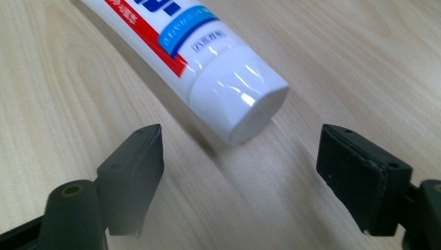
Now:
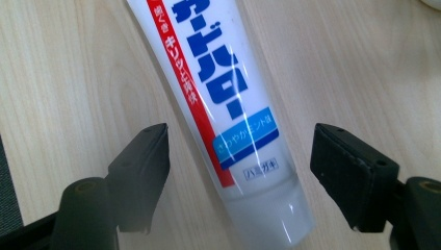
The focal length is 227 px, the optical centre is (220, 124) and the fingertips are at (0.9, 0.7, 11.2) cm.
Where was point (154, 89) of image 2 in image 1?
[108, 54]
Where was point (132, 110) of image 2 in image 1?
[90, 76]
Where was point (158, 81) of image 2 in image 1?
[111, 47]
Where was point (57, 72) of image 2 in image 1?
[13, 65]
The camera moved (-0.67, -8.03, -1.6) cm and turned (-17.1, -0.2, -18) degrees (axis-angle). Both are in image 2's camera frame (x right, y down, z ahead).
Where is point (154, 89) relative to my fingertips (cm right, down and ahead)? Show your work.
In image 1: (108, 54)
Lens distortion: small
Without the rotation = (108, 54) rotated by (17.1, 0.2, 18) degrees = (132, -69)
Parallax in y = -69 - 89 = -158 px
Pixels from centre = -69 - 124 = -193 px
Depth = (focal length * move down - pixels from centre * move ahead) / parallax = (227 * (-8.03) - (-193) * (-1.6)) / (-158) = (-1822.81 - 308.8) / (-158) = -2131.61 / (-158) = 13.5 cm
Right of the camera = (x - centre x) * depth / focal length = (154 - 220) * 13.5 / 227 = -3.9 cm
Down from the camera = (y - centre y) * depth / focal length = (89 - 124) * 13.5 / 227 = -2.1 cm
From the fingertips = (right, down, depth) - fingertips = (-3.9, -2.1, 13.5) - (0.9, 0.7, 11.2) = (-4.8, -2.8, 2.3) cm
Between the fingers? no
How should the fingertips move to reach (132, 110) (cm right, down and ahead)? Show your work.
In image 1: (90, 76)
Lens distortion: small
Without the rotation = (90, 76) rotated by (17.1, 0.2, 18) degrees = (108, -47)
Parallax in y = -47 - 110 = -157 px
Pixels from centre = -47 - 124 = -171 px
Depth = (focal length * move down - pixels from centre * move ahead) / parallax = (227 * (-8.03) - (-171) * (-1.6)) / (-157) = (-1822.81 - 273.6) / (-157) = -2096.41 / (-157) = 13.4 cm
Right of the camera = (x - centre x) * depth / focal length = (132 - 220) * 13.4 / 227 = -5.2 cm
Down from the camera = (y - centre y) * depth / focal length = (110 - 124) * 13.4 / 227 = -0.8 cm
From the fingertips = (right, down, depth) - fingertips = (-5.2, -0.8, 13.4) - (0.9, 0.7, 11.2) = (-6.1, -1.5, 2.2) cm
Between the fingers? no
